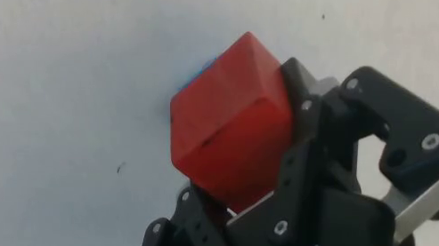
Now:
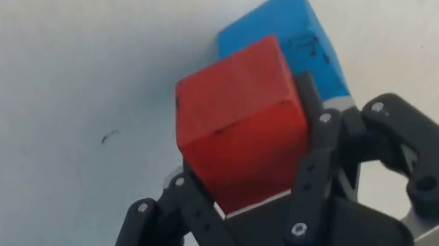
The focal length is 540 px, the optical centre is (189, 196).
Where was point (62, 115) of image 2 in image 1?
[86, 156]
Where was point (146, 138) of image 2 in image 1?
[147, 165]
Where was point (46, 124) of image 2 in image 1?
[77, 164]
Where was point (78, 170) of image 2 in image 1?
[106, 192]
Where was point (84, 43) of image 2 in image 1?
[90, 108]
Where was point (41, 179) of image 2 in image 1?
[82, 201]
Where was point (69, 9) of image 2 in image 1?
[76, 88]
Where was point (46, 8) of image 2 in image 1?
[61, 90]
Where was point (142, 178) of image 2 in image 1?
[151, 193]
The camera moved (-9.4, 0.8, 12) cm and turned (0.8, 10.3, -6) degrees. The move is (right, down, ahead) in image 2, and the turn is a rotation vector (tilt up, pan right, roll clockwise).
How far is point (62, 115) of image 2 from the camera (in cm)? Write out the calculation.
In image 1: (86, 156)
Lens distortion: small
With the camera's turn undone = (86, 156) rotated by (-0.8, -10.3, 6) degrees = (-14, 145)
Shift in x = -14 - 62 = -76 px
Pixels from centre = -14 - 189 = -203 px
Depth = (focal length * move right - pixels from centre * move ahead) / shift = (540 * (-9.4) - (-203) * 12) / (-76) = (-5076 - (-2436)) / (-76) = -2640 / (-76) = 34.7 cm
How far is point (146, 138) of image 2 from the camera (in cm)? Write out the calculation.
In image 1: (147, 165)
Lens distortion: small
With the camera's turn undone = (147, 165) rotated by (-0.8, -10.3, 6) degrees = (50, 162)
Shift in x = 50 - 146 = -96 px
Pixels from centre = 50 - 189 = -139 px
Depth = (focal length * move right - pixels from centre * move ahead) / shift = (540 * (-9.4) - (-139) * 12) / (-96) = (-5076 - (-1668)) / (-96) = -3408 / (-96) = 35.5 cm
